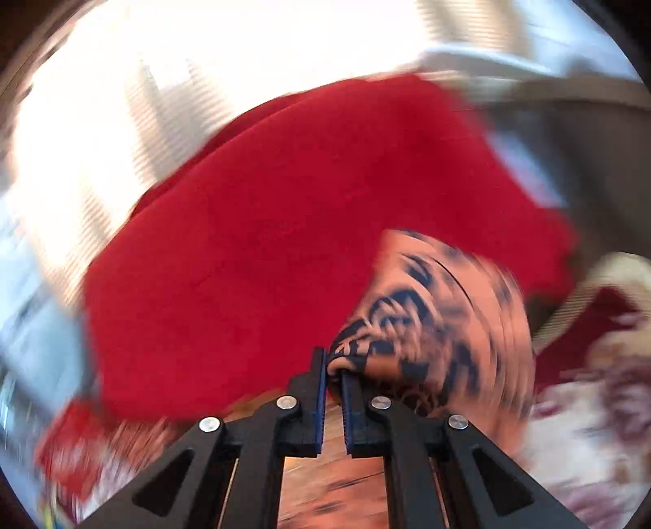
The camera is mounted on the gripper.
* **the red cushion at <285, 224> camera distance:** 395 millimetres
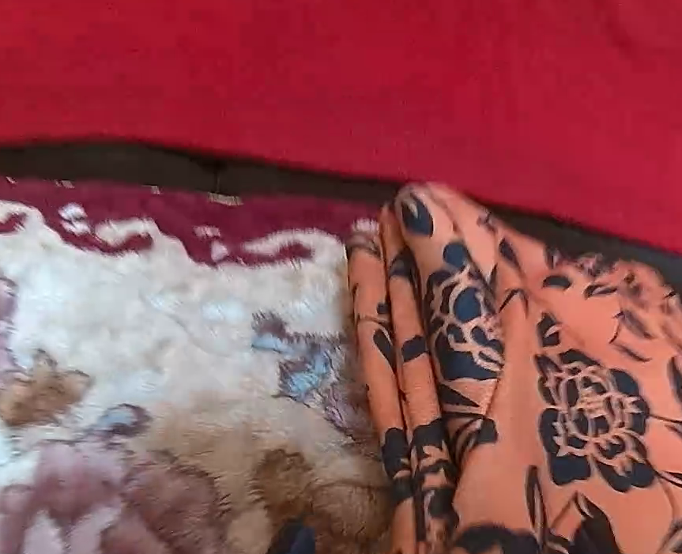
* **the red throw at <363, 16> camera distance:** 326 millimetres
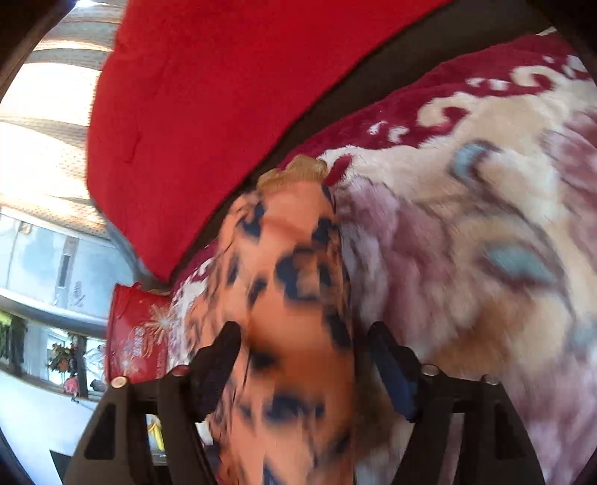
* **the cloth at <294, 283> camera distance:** 107 millimetres
